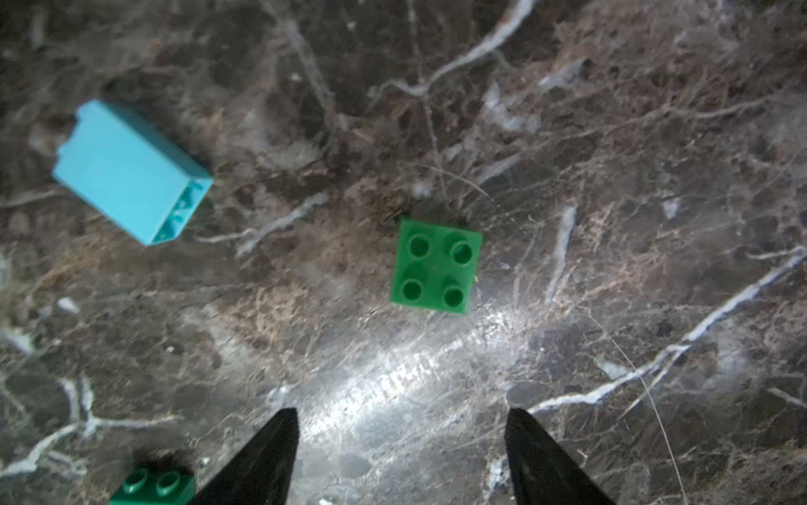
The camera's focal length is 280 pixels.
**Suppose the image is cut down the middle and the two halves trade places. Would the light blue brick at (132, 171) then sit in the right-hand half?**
Yes.

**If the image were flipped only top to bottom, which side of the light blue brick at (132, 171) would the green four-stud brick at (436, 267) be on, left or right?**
Right.

